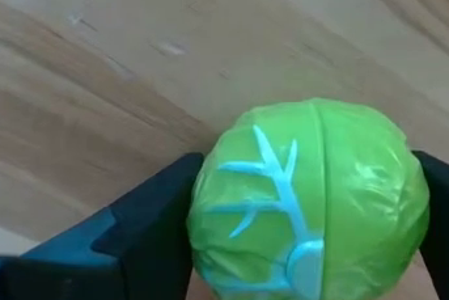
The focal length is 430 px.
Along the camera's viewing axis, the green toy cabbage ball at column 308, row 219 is 7.5 cm out.
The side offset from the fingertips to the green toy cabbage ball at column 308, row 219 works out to 0.4 cm left.
